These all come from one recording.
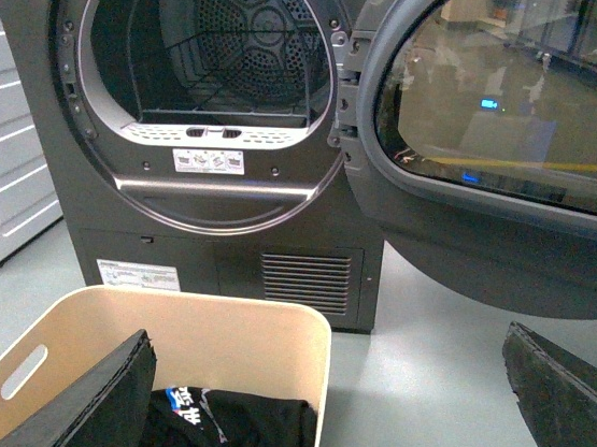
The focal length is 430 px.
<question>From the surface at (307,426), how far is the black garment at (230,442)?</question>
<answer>The actual distance between the surface at (307,426) and the black garment at (230,442) is close to 105 millimeters.</answer>
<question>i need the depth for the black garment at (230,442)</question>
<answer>The depth of the black garment at (230,442) is 542 millimeters.</answer>
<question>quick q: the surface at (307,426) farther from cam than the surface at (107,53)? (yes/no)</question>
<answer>no</answer>
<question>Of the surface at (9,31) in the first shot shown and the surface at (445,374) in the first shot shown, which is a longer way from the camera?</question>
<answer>Between the surface at (9,31) in the first shot shown and the surface at (445,374) in the first shot shown, the one lying at greater depth is the surface at (445,374) in the first shot shown.</answer>
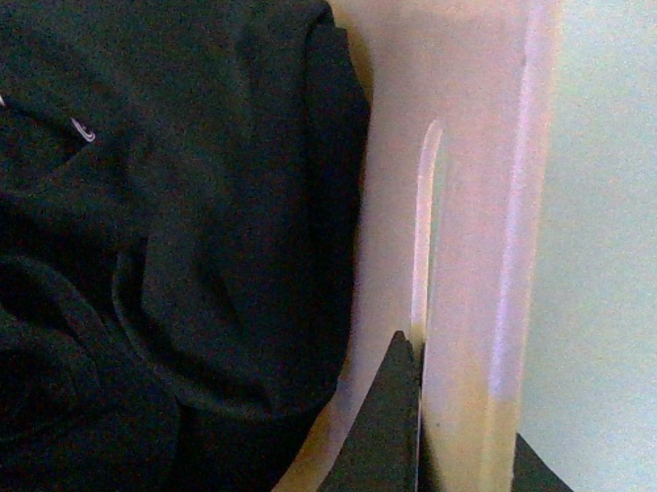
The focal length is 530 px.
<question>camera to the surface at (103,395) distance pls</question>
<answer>Seen from the camera, the surface at (103,395) lies at a depth of 212 millimeters.</answer>
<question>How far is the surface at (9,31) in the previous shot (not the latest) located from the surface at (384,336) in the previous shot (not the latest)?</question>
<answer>The surface at (384,336) in the previous shot (not the latest) lies at a distance from the surface at (9,31) in the previous shot (not the latest) of about 788 millimeters.</answer>
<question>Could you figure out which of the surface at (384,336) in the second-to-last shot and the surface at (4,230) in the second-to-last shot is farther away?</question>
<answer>Of the surface at (384,336) in the second-to-last shot and the surface at (4,230) in the second-to-last shot, the one with the larger depth is the surface at (4,230) in the second-to-last shot.</answer>
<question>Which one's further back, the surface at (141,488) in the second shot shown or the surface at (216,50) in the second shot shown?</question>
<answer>Comparing how far the surface at (141,488) in the second shot shown and the surface at (216,50) in the second shot shown are from the camera, the farther is the surface at (141,488) in the second shot shown.</answer>
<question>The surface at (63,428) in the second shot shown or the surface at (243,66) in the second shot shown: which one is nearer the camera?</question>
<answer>Depth-wise, of the surface at (63,428) in the second shot shown and the surface at (243,66) in the second shot shown, the nearer is the surface at (243,66) in the second shot shown.</answer>
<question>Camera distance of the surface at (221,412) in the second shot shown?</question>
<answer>The surface at (221,412) in the second shot shown is at a depth of 185 millimeters.</answer>
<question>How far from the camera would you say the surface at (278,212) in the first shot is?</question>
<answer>The surface at (278,212) in the first shot sits 711 millimeters from the camera.</answer>
